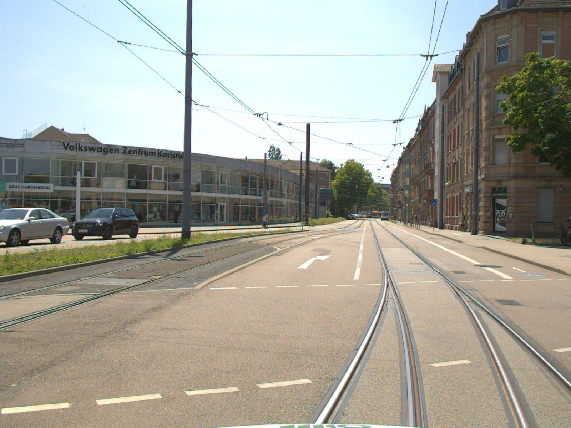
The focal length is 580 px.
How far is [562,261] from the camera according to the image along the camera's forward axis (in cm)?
2038

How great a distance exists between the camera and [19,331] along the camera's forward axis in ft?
23.6

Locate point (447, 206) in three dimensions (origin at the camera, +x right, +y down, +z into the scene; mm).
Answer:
(17731, -776, 62648)

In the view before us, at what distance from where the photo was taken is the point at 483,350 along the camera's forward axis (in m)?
6.79

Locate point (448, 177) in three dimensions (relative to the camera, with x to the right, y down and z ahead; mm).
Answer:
(18201, -3926, 64250)

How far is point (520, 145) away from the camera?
34380mm

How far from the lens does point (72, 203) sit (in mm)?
52396

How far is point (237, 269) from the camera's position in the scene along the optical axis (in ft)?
48.5

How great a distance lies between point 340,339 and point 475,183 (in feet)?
124

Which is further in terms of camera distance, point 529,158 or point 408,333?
point 529,158

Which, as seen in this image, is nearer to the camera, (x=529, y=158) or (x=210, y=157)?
(x=529, y=158)

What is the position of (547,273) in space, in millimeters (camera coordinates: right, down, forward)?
(7963, 1719, 17413)

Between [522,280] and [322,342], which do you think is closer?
[322,342]

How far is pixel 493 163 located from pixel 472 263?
23.8 meters

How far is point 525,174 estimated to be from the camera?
133 ft

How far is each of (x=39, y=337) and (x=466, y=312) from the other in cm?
632

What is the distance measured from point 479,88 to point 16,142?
130ft

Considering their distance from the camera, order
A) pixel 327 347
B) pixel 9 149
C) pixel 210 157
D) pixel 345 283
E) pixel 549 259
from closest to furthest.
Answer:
pixel 327 347, pixel 345 283, pixel 549 259, pixel 9 149, pixel 210 157

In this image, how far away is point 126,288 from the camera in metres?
11.4

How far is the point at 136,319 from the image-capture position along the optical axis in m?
8.04

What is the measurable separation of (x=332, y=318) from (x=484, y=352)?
2.65 m

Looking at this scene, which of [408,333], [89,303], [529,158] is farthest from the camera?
[529,158]

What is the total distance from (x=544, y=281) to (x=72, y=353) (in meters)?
12.9
